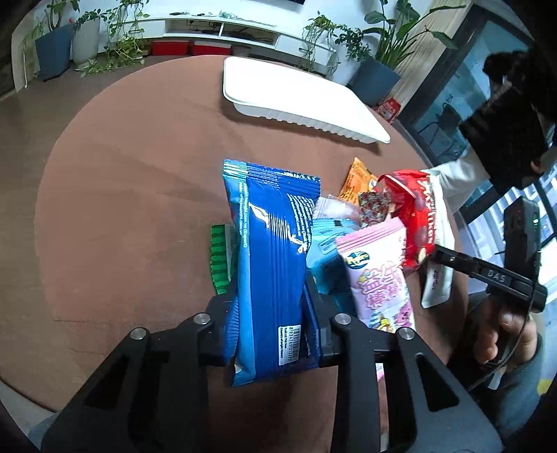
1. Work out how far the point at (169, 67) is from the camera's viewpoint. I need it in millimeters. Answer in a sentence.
In camera coordinates, the point at (169, 67) has a depth of 301 millimeters.
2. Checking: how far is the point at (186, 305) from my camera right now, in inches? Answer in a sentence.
The point at (186, 305) is at a depth of 5.3 inches.
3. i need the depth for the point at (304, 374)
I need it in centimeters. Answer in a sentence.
The depth of the point at (304, 374) is 13.7 centimeters.
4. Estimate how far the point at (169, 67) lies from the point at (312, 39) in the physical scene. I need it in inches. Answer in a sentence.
The point at (312, 39) and the point at (169, 67) sit about 78.0 inches from each other.
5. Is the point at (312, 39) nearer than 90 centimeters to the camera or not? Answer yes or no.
No
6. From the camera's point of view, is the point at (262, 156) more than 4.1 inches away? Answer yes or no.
Yes
